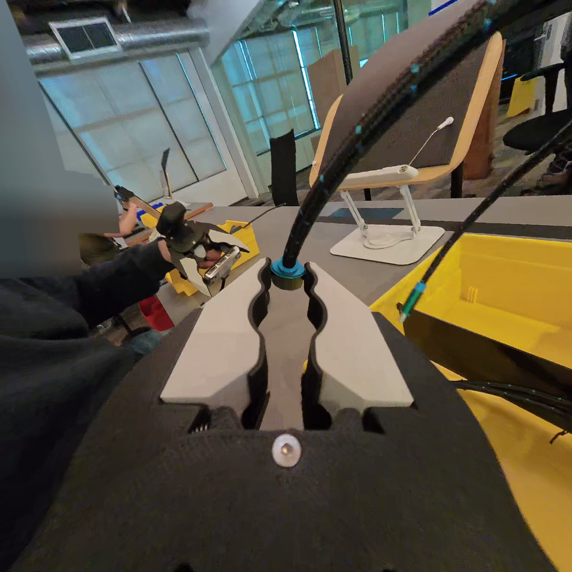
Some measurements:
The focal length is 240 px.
1. What's the range from the camera to the grey table seen at (356, 278)? Reply in plain English.
The depth of the grey table seen at (356, 278) is 50.4 cm.
2. Is the camera more than 70 cm away from the yellow bin seen at (510, 278)? Write 1 for yes and 0 for no.
0
3. Depth check: which is nearer the camera, the spot at pixel (355, 35) or the switch seen at (222, 264)? Reply in plain English.
Of the two, the spot at pixel (355, 35) and the switch seen at (222, 264), the one nearest the camera is the switch seen at (222, 264).
4. distance from camera to the spot at pixel (377, 193)? Reply in plain English.
The picture puts the spot at pixel (377, 193) at a depth of 303.9 cm.
5. Distance from camera to the white folding stand seen at (390, 244): does it exceed 100 cm? Write 1 for yes and 0 for no.
0
6. Between the grey table seen at (356, 278) and the switch seen at (222, 264), how far is it? Reply in plain English.
The distance of the switch seen at (222, 264) from the grey table seen at (356, 278) is about 27.6 cm.
7. Could you work out the distance between the white folding stand seen at (390, 244) and the yellow bin seen at (510, 278)? Reply in plain English.
In the real scene, the white folding stand seen at (390, 244) and the yellow bin seen at (510, 278) are separated by 27.4 cm, point to point.
